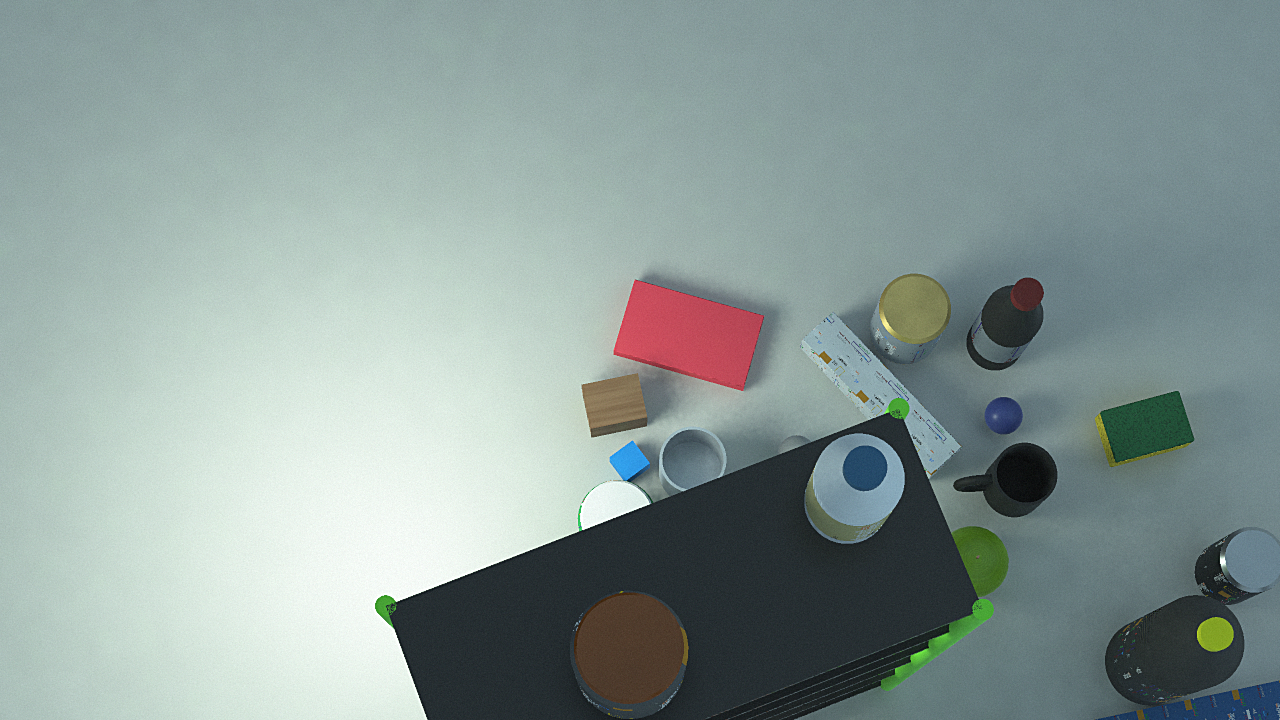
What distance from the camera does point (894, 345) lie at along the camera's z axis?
98.53 inches

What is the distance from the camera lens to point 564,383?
8.435 feet

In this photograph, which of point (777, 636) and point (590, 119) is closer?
point (777, 636)

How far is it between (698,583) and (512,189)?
89.8 centimetres

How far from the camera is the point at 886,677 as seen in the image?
235.4 cm

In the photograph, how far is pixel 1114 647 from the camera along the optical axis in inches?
97.12

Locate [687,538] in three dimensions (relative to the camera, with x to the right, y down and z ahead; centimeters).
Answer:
(3.6, 13.4, 181.6)

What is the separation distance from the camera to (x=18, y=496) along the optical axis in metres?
2.546

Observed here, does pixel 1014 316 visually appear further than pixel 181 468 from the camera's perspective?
No

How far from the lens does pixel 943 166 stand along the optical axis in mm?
2621

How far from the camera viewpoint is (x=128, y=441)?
8.393 ft

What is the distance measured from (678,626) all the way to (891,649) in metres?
0.323

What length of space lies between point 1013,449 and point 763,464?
72.1 cm

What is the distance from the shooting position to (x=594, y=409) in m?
2.512

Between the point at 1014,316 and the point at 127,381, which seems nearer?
the point at 1014,316

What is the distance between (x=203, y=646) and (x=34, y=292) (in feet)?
1.395

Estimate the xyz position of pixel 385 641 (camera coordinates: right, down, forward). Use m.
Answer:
(-0.264, 0.292, 2.514)
